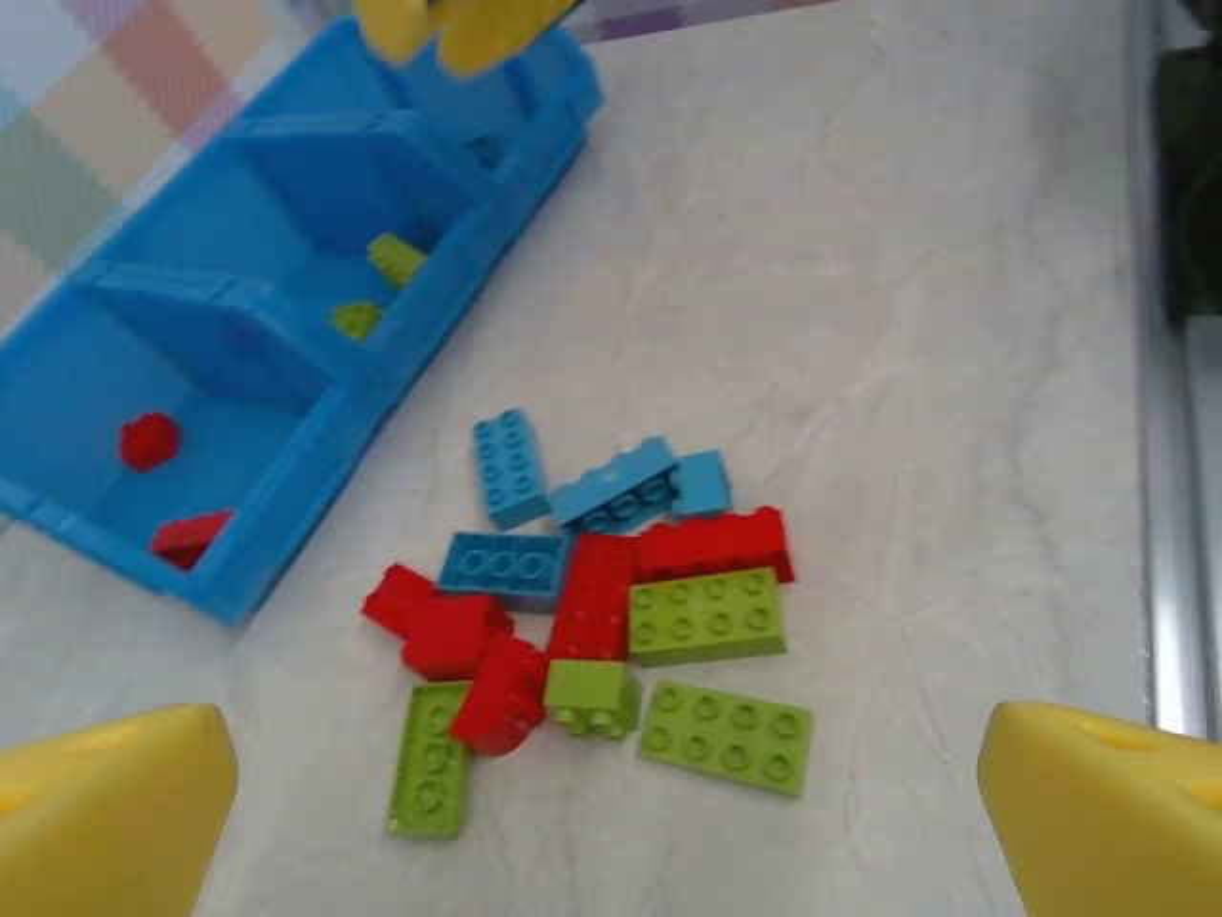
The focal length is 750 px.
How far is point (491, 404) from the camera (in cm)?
45.9
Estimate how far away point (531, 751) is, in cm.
32.5
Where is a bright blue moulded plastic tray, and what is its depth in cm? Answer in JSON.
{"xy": [193, 319], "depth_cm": 44.7}
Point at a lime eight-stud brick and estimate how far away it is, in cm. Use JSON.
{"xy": [732, 736], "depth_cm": 29.2}
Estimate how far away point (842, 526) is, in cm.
33.8
